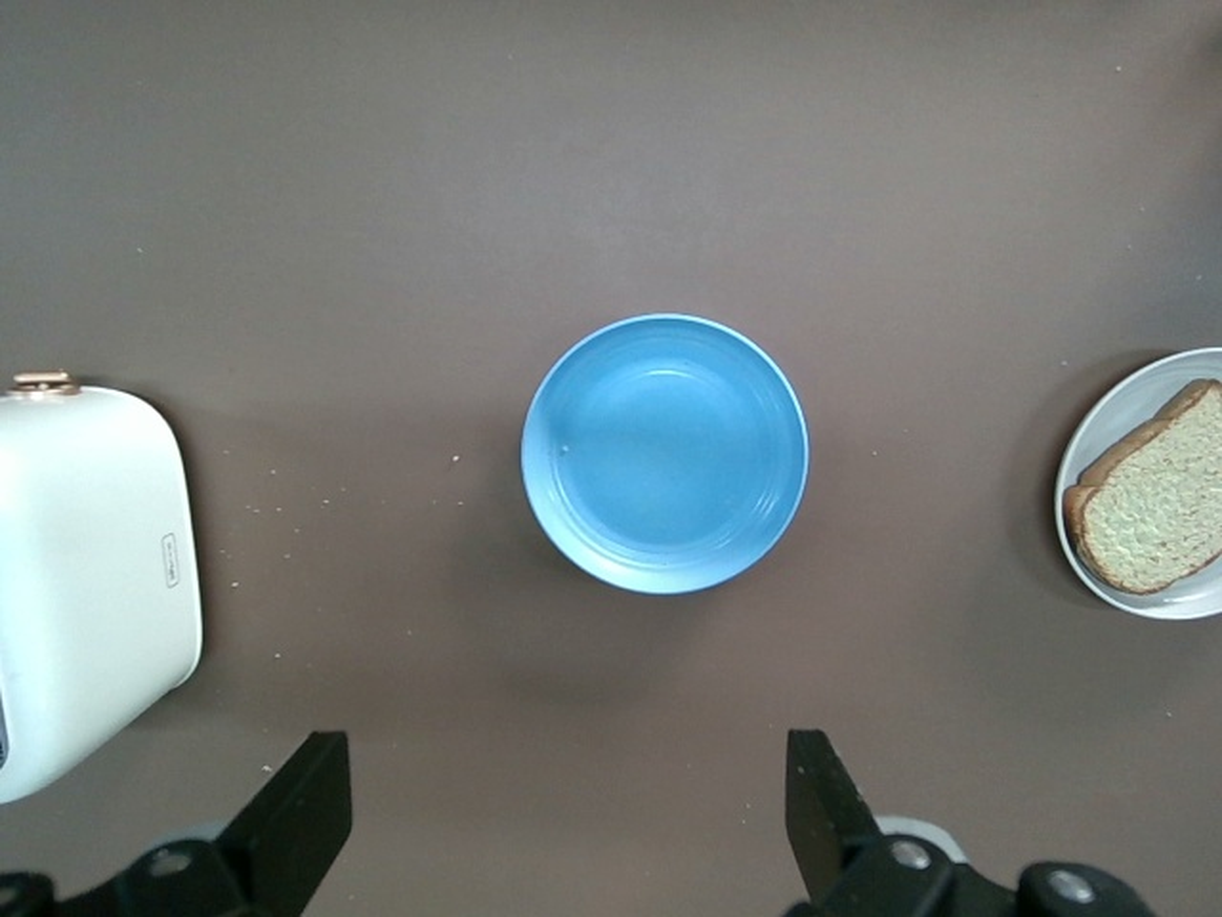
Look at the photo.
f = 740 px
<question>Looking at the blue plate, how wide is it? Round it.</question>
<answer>20 cm</answer>
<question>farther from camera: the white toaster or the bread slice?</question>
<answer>The bread slice</answer>
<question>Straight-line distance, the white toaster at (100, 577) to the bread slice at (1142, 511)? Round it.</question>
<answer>69 cm</answer>
